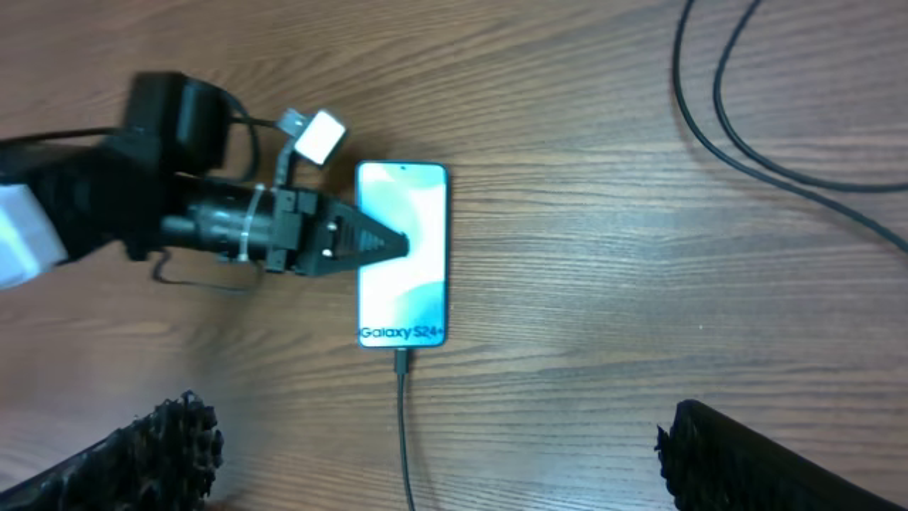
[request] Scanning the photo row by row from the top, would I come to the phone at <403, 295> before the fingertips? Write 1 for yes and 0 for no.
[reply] 1
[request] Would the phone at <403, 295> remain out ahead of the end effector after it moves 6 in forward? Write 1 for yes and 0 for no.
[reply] 1
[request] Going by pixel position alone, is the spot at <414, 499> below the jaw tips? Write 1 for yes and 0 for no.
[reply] 1
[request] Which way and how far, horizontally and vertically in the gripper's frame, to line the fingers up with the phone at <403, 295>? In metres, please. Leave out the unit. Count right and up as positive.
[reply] -0.042, -0.129
